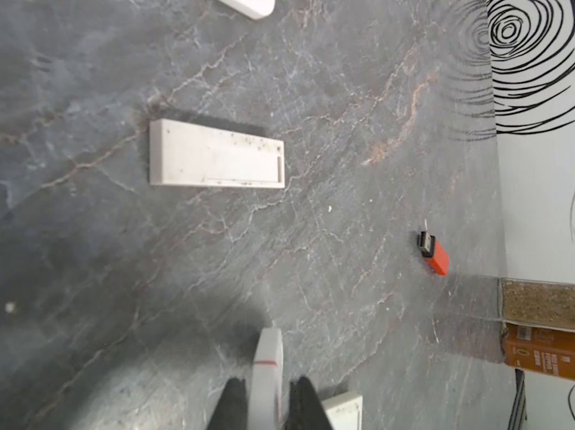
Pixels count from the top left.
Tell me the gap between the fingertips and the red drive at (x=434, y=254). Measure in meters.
My estimate: 0.223 m.
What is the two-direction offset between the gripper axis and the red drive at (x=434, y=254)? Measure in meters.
It's 0.126 m right and 0.083 m down.
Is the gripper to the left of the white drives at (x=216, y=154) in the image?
no
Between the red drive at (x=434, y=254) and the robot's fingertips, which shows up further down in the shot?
The robot's fingertips are further down in the shot.
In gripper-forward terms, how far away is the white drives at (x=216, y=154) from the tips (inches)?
1.9 in ahead.
